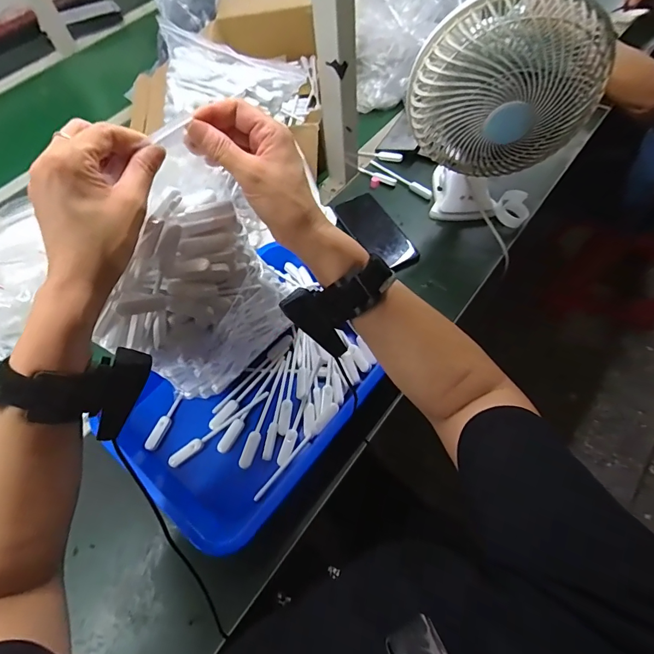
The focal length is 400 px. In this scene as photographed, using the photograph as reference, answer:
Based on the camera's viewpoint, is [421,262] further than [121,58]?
No

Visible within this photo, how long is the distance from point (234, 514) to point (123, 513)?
0.14 metres

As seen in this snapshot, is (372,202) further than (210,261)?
Yes

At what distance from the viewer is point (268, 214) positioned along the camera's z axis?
0.32m

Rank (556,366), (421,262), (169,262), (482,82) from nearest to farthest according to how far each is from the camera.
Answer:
(169,262) < (482,82) < (421,262) < (556,366)

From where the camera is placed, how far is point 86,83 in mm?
1069

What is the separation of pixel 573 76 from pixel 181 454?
60.3cm

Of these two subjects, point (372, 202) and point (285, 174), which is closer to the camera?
point (285, 174)

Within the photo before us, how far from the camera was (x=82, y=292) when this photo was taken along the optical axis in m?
0.27

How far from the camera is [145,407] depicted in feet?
1.73

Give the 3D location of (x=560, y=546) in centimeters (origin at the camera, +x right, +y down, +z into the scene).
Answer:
(13.7, 12.9, 23.7)

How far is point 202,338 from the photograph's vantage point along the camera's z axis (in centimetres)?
41.2

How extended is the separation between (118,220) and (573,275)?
1157mm

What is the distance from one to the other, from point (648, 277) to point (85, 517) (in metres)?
1.43

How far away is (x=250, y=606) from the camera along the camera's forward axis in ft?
1.37

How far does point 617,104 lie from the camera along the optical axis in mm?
769

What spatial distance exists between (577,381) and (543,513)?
113.1 cm

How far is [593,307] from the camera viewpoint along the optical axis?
127.1cm

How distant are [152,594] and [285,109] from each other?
2.548 feet

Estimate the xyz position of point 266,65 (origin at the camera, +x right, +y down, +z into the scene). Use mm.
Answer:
(-90, -386, 596)

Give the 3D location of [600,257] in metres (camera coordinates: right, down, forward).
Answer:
(0.703, -0.178, 1.036)

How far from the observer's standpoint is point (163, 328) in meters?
0.38

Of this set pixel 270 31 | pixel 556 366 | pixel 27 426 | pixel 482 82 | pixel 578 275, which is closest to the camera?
pixel 27 426
